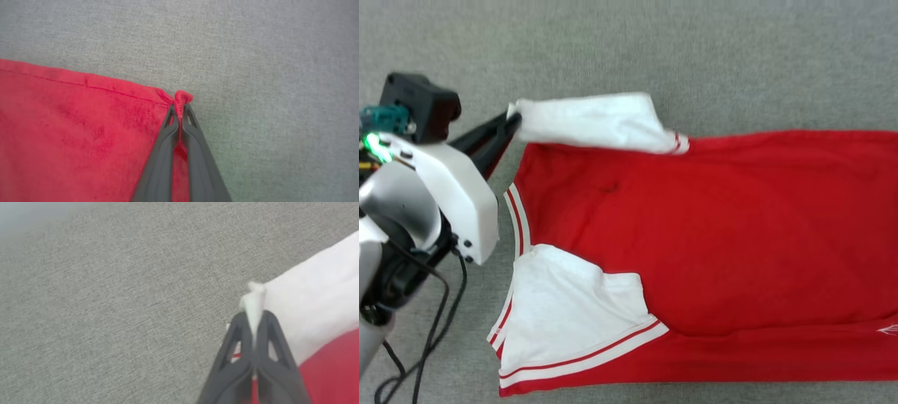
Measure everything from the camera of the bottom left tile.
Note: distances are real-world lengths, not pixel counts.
I'm wondering how far the spot at pixel (166, 362) is from the spot at pixel (100, 399). A rough figure will do. Write numbers in words. Five centimetres.
Could you estimate how far the spot at pixel (166, 208) is from the camera? A rough figure will do. Write numbers in words. Thirty centimetres.
checking depth order, the spot at pixel (129, 243) or the spot at pixel (100, 399) nearer the camera? The spot at pixel (100, 399).
Find which of the spot at pixel (166, 362) and the spot at pixel (187, 223) lies farther from the camera. The spot at pixel (187, 223).
Please report the distance between the lens and the spot at pixel (193, 228). A rough figure will do. Write numbers in words. Twenty-eight centimetres.
Camera-to-spot at pixel (167, 292) range? A rough figure will do. Write numbers in words. Twenty-five centimetres.
